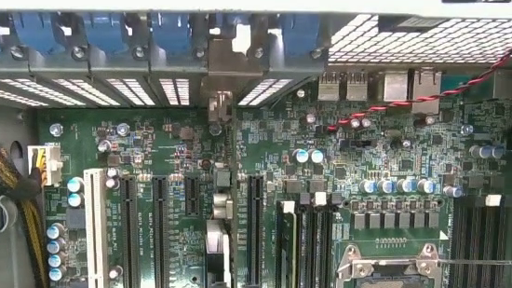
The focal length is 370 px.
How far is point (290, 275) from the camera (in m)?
0.247
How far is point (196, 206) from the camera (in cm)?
23.7
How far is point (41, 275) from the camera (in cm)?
23.3
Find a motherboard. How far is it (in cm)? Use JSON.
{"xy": [331, 206], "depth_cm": 23.2}
